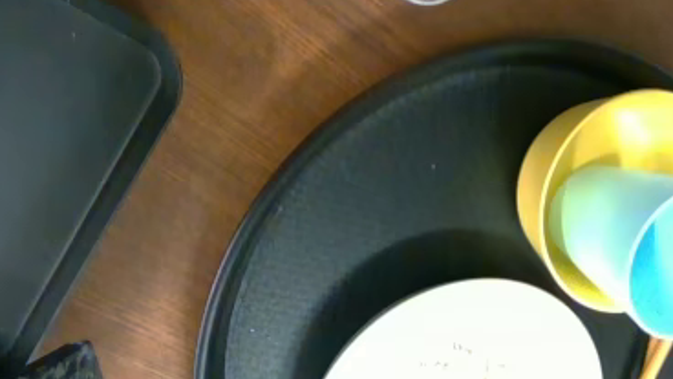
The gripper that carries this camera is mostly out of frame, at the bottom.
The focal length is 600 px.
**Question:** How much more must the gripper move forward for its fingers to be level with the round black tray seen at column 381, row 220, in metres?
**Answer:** 0.203 m

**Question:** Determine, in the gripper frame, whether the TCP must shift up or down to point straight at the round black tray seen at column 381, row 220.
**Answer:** down

